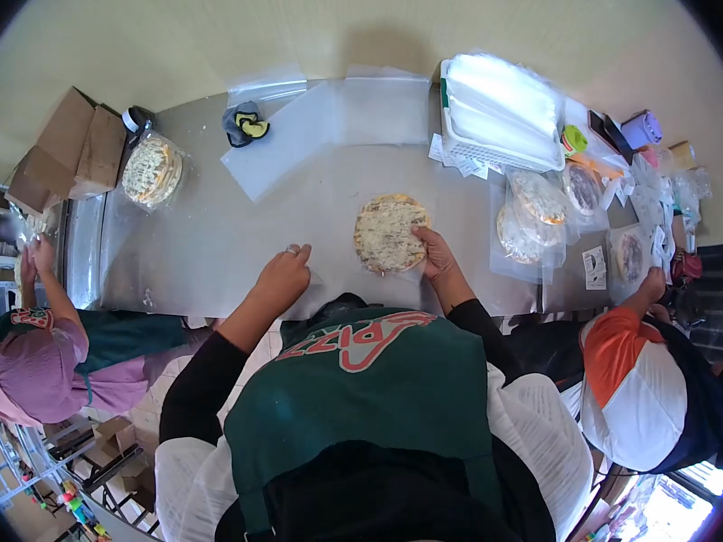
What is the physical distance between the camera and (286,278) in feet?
1.258

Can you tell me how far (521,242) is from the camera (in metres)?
0.547

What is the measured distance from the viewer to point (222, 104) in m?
0.565

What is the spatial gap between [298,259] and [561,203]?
1.942ft

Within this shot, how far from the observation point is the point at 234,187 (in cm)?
56.8

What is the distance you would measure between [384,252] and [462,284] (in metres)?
0.155

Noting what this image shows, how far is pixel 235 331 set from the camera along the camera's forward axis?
13.80 inches

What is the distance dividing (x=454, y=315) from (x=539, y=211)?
0.318 m

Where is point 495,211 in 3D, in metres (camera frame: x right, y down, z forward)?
(0.304, -0.135, 0.565)

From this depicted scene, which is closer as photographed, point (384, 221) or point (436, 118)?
point (384, 221)

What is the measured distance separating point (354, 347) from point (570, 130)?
2.242ft

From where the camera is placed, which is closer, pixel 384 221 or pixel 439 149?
pixel 384 221

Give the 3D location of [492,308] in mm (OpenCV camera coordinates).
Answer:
(294, 83, 567)

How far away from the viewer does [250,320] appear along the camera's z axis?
14.20 inches

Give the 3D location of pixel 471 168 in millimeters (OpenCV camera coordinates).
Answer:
(257, -237, 579)

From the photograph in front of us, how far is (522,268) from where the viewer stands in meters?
0.563

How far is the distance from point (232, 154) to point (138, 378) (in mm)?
675

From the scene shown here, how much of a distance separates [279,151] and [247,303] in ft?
1.228

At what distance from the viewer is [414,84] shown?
1.874 feet

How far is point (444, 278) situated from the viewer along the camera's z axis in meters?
0.480
